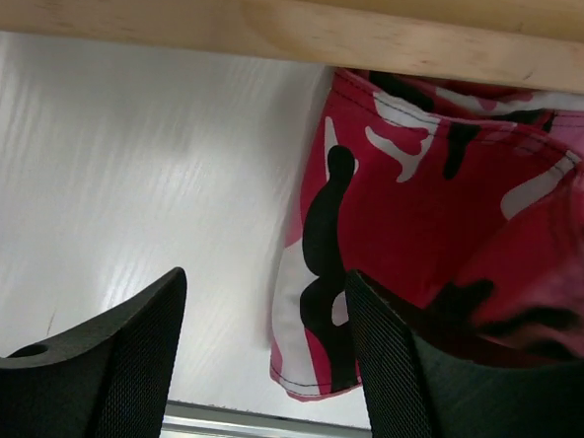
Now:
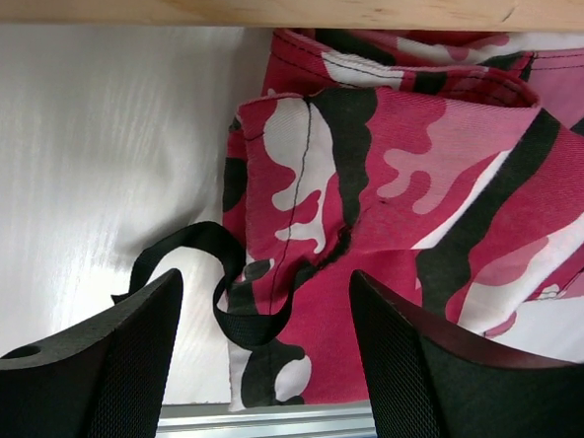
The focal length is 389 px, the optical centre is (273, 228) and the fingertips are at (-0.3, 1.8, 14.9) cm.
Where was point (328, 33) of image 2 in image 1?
[379, 78]
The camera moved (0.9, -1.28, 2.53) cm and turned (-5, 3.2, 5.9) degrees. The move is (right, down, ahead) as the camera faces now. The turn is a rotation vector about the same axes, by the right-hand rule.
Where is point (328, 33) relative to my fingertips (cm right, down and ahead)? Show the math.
Same point in image 1: (379, 78)
Lens distortion: small
Without the rotation = (379, 78) rotated by (5, -3.2, -5.9) degrees = (342, 30)
Parallax in x = 342 - 328 = 14 px
Pixels from centre = 342 - 273 = 69 px
Depth = (focal length * move right - pixels from centre * move ahead) / parallax = (389 * 0.9 - 69 * 2.53) / 14 = (350.1 - 174.57) / 14 = 175.53 / 14 = 12.5 cm
Right of the camera = (x - centre x) * depth / focal length = (328 - 273) * 12.5 / 389 = 1.8 cm
Down from the camera = (y - centre y) * depth / focal length = (33 - 228) * 12.5 / 389 = -6.3 cm
From the fingertips = (right, down, depth) - fingertips = (1.8, -6.3, 12.5) - (-0.3, 1.8, 14.9) = (2.1, -8.1, -2.4) cm
Between the fingers? no
